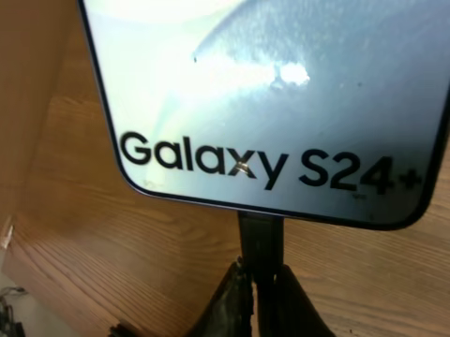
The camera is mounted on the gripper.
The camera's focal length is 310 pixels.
> What's the spacing between the jaw tips and the phone? Tell me briefly.
The fingertips are 59 millimetres from the phone.
